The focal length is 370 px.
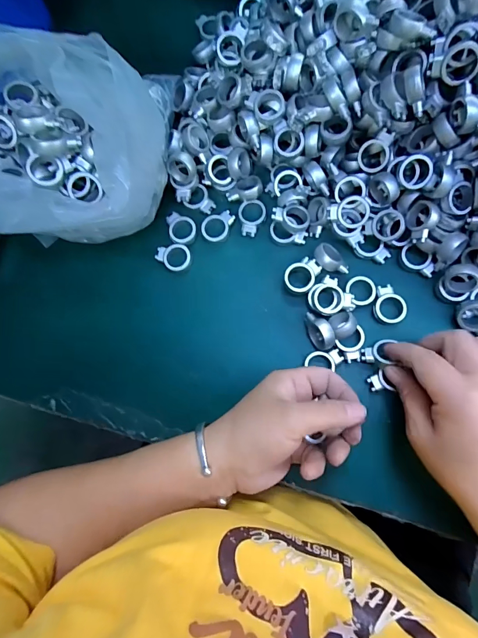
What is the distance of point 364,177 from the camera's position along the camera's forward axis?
0.32 m

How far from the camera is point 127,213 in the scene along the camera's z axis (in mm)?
272

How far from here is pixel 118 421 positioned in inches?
13.06

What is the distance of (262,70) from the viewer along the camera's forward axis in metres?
0.31

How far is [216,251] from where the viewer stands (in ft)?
1.14

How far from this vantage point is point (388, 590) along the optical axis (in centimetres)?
20.1

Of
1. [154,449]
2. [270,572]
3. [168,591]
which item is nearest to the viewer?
[168,591]

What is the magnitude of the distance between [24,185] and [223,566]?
286 millimetres

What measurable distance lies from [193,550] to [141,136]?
26.4cm

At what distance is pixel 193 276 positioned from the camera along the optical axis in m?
0.35

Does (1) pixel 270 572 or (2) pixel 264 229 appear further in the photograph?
(2) pixel 264 229

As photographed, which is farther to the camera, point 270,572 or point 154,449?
point 154,449

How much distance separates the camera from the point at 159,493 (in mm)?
245

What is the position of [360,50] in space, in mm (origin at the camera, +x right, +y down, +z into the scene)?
(94, -207, 282)

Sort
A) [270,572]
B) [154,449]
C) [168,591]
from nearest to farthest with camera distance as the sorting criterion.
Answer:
[168,591] → [270,572] → [154,449]

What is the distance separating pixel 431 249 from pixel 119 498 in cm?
30.9

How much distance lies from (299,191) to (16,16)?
326 mm

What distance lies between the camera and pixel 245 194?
335mm

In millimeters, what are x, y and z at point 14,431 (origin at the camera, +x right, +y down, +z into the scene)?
(-802, 401, 1304)

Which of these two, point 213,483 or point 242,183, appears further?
point 242,183

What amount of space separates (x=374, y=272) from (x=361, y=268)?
0.01 meters

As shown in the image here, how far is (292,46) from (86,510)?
0.39 meters

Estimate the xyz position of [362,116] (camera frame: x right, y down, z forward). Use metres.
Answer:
(0.100, -0.164, 0.296)
